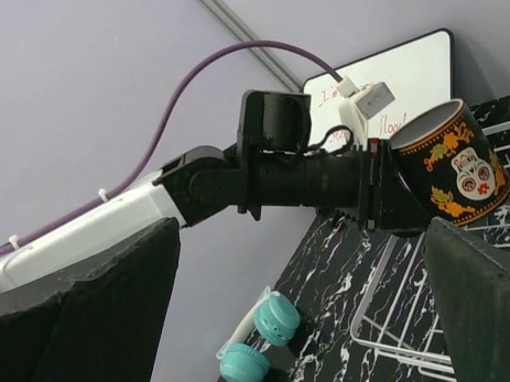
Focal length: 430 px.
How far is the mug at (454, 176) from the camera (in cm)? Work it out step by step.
Physical size ≈ 12.8 cm
Edge pixels: (418, 117), (479, 217)
Apparent size = √((479 - 418)² + (217 - 117)²) = 117 px
Distance from the camera = focal length · physical size / apparent size = 430 · 12.8 / 117 = 47.0 cm
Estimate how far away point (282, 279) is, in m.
0.94
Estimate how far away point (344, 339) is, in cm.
66.0
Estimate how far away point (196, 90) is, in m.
0.94
